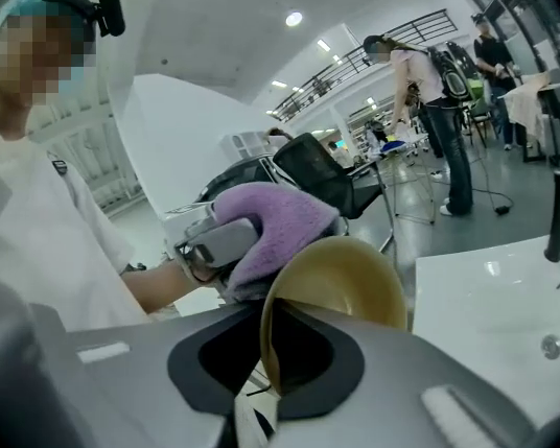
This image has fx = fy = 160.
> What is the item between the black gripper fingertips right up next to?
It's right next to a purple cloth.
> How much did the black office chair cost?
Can't tell from the photo.
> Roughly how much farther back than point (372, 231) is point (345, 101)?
287 centimeters.
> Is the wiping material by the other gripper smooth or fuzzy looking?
It looks fuzzy, with a soft, plush texture.
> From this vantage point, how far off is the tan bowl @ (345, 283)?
Estimated at 14 centimeters.
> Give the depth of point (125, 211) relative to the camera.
283 centimeters from the camera.
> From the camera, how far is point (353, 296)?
Point (353, 296) sits about 14 centimeters away.
